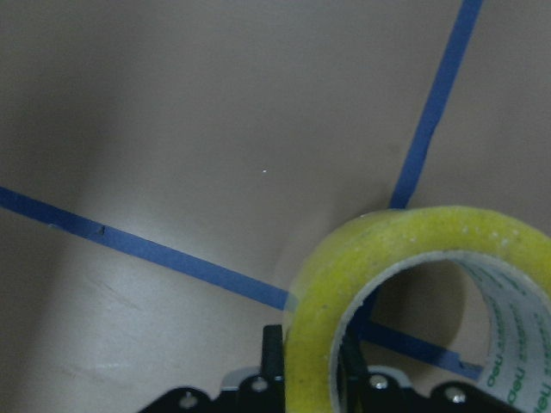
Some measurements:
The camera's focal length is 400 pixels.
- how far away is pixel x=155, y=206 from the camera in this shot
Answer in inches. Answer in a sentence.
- From the lens, pixel x=155, y=206 is about 8.0in away.
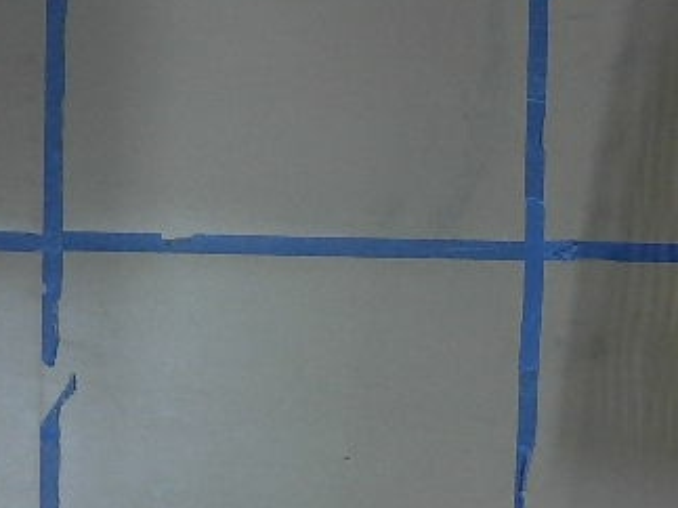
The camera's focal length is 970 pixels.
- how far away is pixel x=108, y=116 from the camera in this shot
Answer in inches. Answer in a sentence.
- From the lens, pixel x=108, y=116 is about 19.7in away.
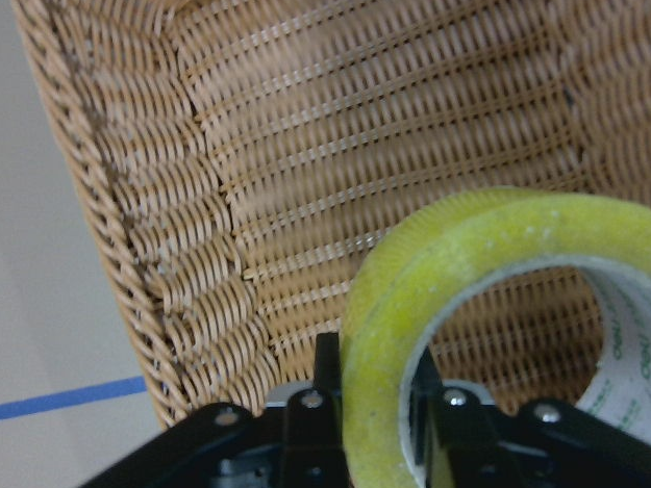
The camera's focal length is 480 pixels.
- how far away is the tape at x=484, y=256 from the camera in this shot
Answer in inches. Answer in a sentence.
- From the lens, the tape at x=484, y=256 is about 4.8in away.
